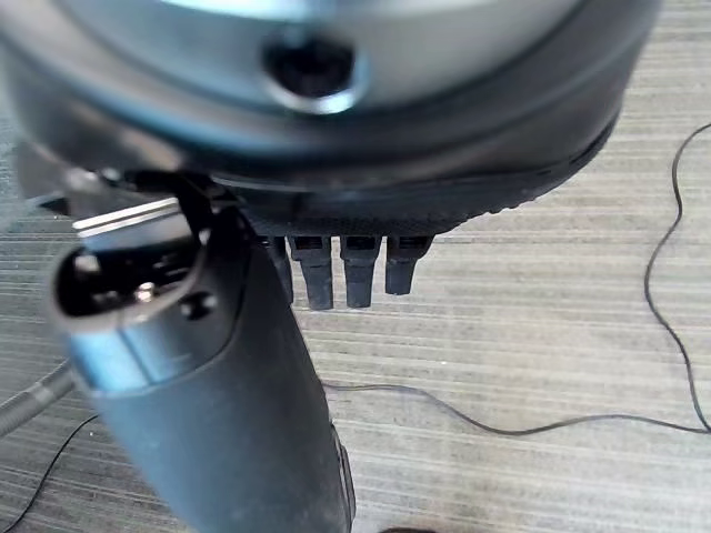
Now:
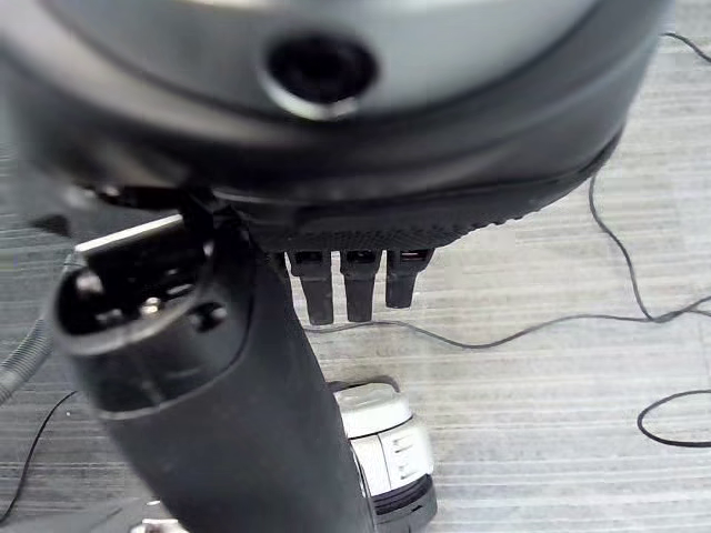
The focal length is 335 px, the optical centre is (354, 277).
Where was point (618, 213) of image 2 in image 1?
[677, 305]
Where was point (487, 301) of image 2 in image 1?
[520, 382]
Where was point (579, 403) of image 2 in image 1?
[619, 517]
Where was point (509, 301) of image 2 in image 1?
[545, 386]
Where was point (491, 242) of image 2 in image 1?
[531, 319]
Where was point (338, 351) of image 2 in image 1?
[354, 412]
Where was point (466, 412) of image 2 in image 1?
[486, 506]
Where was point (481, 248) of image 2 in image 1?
[519, 325]
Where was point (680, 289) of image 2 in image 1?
out of view
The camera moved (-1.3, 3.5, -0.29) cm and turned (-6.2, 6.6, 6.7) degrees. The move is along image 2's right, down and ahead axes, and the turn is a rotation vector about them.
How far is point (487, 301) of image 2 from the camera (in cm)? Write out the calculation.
In image 1: (520, 382)
Lens distortion: small
Corrected for the turn = (520, 382) rotated by (6.2, -6.6, -6.7) degrees = (479, 323)
Parallax in y = 323 - 301 = 22 px
Pixels from centre = 323 - 277 = 46 px
Depth = (focal length · move down - pixels from centre · move ahead) / parallax = (335 · 3.5 - 46 · (-0.29)) / 22 = (1172.5 - (-13.34)) / 22 = 1185.84 / 22 = 53.9 cm
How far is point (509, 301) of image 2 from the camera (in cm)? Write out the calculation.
In image 1: (545, 386)
Lens distortion: small
Corrected for the turn = (545, 386) rotated by (6.2, -6.6, -6.7) degrees = (501, 323)
Parallax in y = 323 - 301 = 22 px
Pixels from centre = 323 - 277 = 46 px
Depth = (focal length · move down - pixels from centre · move ahead) / parallax = (335 · 3.5 - 46 · (-0.29)) / 22 = (1172.5 - (-13.34)) / 22 = 1185.84 / 22 = 53.9 cm
